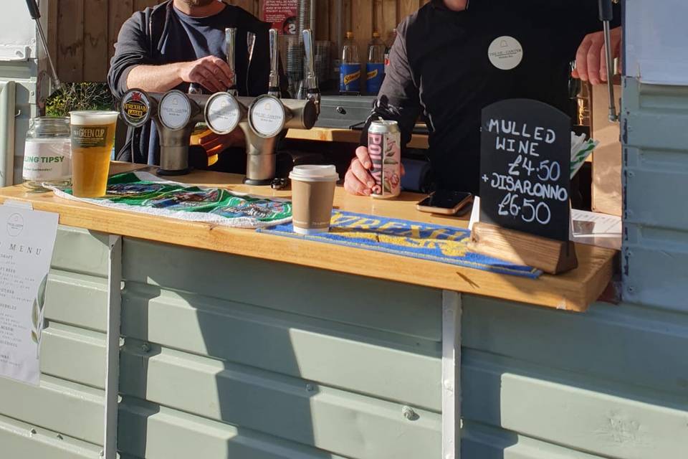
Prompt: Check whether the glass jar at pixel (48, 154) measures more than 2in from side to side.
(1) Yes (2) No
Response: 1

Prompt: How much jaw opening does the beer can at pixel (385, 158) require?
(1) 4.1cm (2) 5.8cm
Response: 2

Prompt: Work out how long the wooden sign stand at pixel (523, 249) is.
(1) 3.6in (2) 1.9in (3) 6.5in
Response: 3

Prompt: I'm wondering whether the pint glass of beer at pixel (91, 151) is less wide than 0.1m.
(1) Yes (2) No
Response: 1

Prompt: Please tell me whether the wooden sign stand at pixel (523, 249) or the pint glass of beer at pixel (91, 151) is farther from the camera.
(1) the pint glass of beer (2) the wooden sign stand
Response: 1

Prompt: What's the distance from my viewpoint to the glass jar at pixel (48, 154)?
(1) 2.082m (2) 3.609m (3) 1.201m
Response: 1

